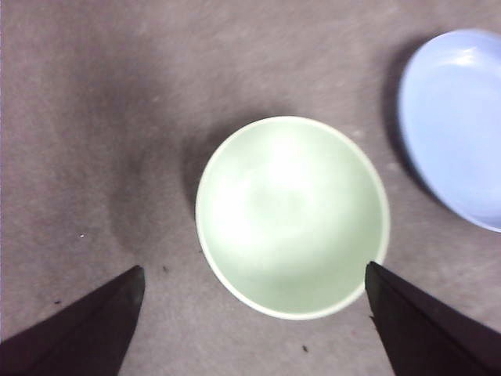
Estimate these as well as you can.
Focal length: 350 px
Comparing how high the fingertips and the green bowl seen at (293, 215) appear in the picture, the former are lower.
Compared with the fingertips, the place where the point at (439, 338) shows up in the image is lower.
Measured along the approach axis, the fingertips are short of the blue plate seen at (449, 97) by 26 cm.
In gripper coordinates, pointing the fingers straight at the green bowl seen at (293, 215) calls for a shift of 3 cm right and 5 cm down.
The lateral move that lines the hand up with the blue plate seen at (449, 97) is 19 cm right.
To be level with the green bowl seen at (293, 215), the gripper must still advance 17 cm.
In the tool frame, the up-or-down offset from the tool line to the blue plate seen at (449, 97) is 3 cm up.
